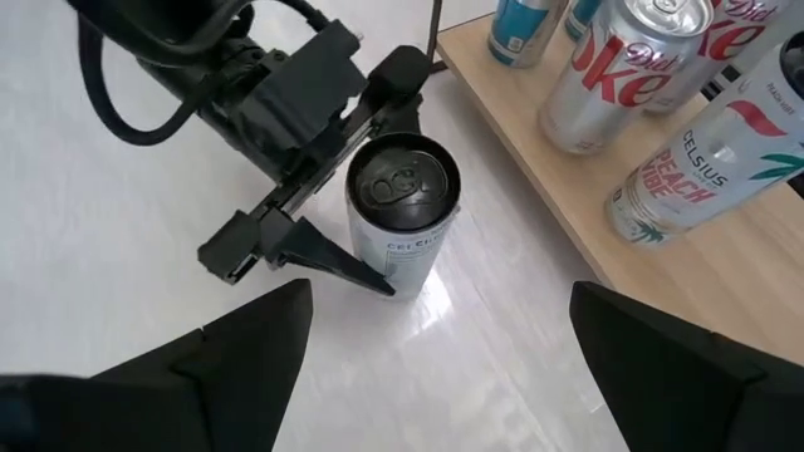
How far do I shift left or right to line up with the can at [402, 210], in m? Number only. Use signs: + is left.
0.013

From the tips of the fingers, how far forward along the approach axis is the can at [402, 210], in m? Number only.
0.080

